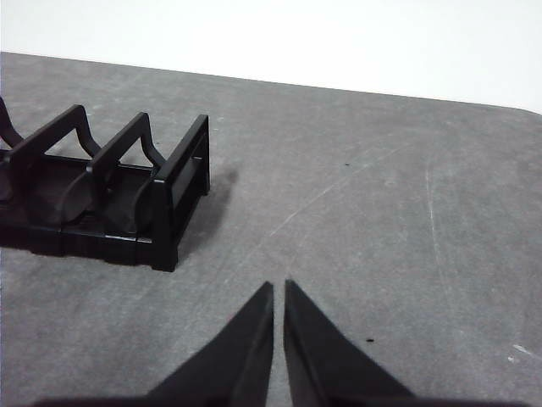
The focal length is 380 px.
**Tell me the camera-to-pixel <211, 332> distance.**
0.247 m.

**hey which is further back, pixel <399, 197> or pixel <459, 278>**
Pixel <399, 197>.

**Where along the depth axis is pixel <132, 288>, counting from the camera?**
0.271 m.

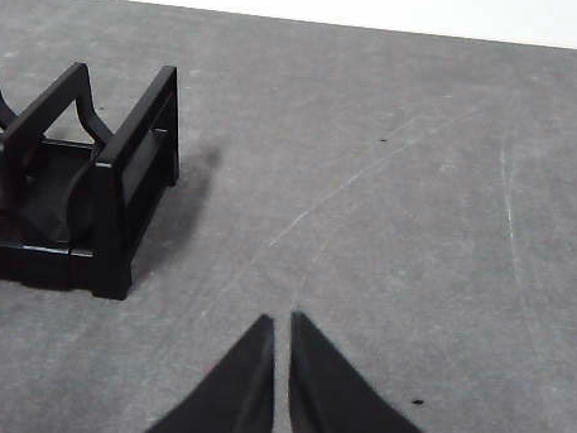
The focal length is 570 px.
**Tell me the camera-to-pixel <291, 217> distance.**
0.359 m.

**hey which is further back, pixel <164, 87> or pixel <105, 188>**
Pixel <164, 87>.

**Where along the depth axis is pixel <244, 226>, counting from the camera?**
0.347 m.

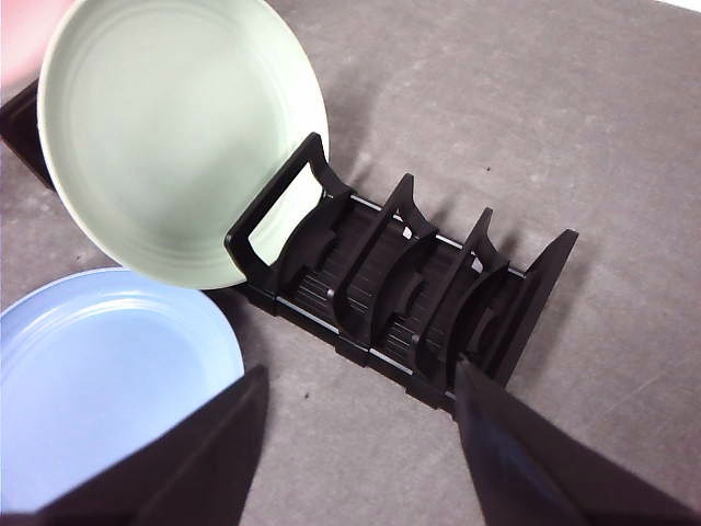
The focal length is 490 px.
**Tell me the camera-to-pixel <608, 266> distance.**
0.375 m.

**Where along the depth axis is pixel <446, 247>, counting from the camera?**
0.371 m.

